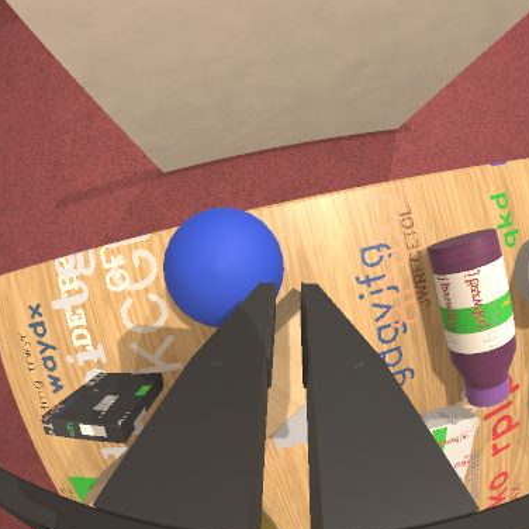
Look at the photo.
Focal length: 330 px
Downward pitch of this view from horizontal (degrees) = 88
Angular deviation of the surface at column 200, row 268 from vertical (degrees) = 77
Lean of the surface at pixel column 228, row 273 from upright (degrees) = 81
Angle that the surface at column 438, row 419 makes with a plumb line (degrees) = 1
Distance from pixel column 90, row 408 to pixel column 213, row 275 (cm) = 9
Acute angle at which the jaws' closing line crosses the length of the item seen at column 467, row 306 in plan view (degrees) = 73
